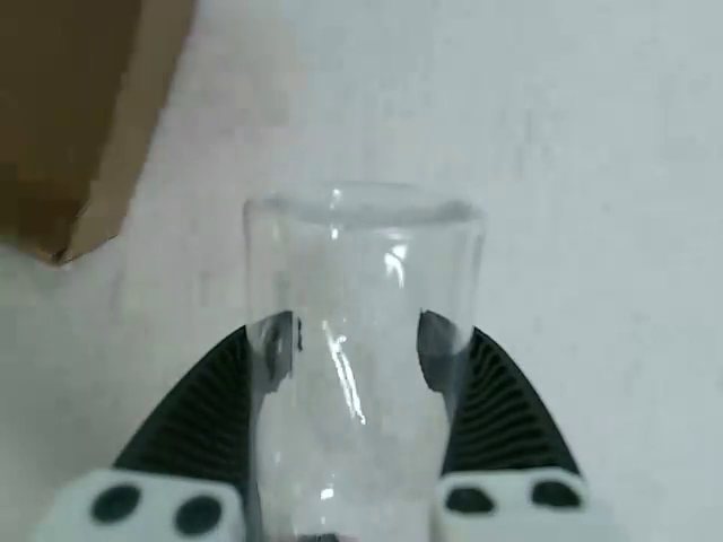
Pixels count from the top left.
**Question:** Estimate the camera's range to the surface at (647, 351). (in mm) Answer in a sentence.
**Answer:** The camera sees the surface at (647, 351) at a depth of 254 millimeters.

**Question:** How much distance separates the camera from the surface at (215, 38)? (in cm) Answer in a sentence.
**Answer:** From the lens, the surface at (215, 38) is about 21.8 centimeters away.

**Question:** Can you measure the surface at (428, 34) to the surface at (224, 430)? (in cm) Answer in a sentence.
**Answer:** In the real scene, the surface at (428, 34) and the surface at (224, 430) are separated by 19.2 centimeters, point to point.

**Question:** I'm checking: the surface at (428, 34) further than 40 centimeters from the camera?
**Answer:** nope

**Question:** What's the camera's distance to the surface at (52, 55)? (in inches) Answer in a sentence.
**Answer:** From where the picture was taken, the surface at (52, 55) is about 8.7 inches away.

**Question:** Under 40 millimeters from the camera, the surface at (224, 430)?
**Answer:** nope

